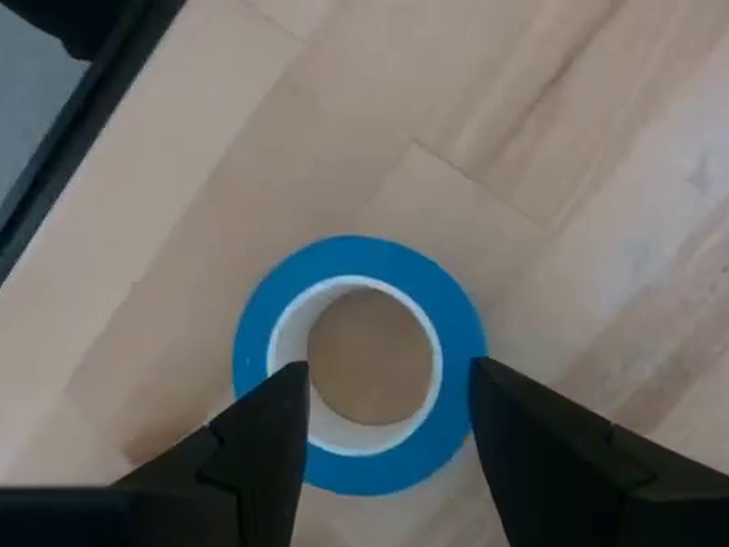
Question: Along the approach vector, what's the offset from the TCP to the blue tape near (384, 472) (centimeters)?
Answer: approximately 0.6 cm

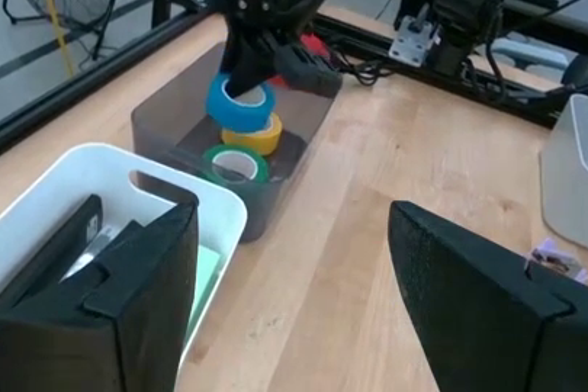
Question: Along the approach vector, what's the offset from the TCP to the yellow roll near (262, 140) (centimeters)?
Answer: approximately 34.4 cm

